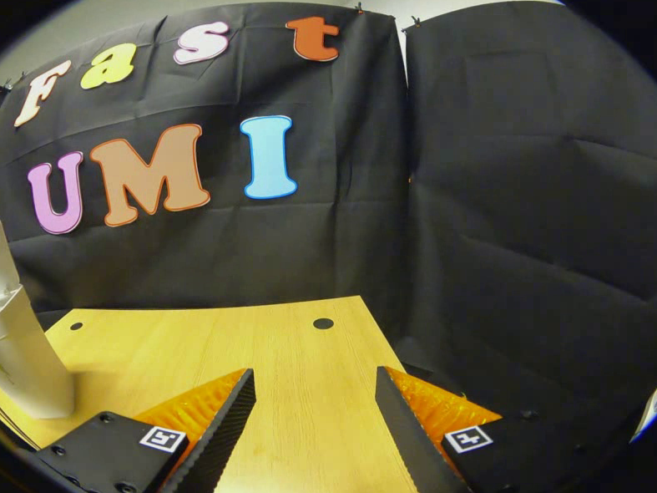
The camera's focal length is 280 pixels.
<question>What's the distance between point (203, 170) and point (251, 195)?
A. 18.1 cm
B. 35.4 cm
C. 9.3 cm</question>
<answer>A</answer>
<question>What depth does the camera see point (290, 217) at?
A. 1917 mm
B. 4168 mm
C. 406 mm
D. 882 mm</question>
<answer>D</answer>
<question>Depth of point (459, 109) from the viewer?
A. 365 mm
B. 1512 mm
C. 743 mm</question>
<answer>C</answer>
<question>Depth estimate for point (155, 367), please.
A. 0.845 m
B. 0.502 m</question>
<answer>B</answer>
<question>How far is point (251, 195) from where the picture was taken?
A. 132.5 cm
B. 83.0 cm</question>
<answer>B</answer>
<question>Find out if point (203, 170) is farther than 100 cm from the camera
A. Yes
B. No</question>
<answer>B</answer>
